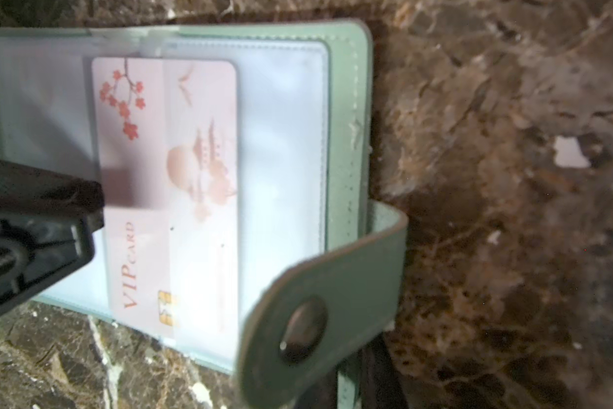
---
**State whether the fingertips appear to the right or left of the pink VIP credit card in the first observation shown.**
Right.

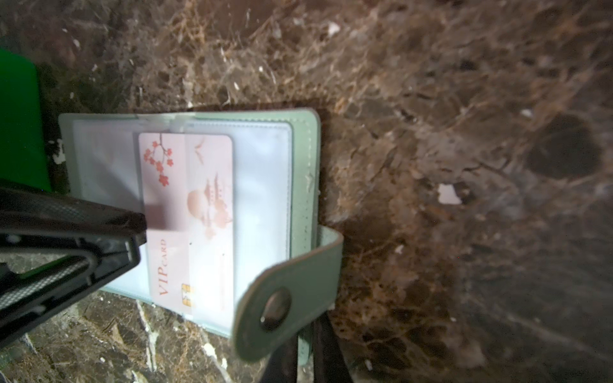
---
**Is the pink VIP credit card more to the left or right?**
Left.

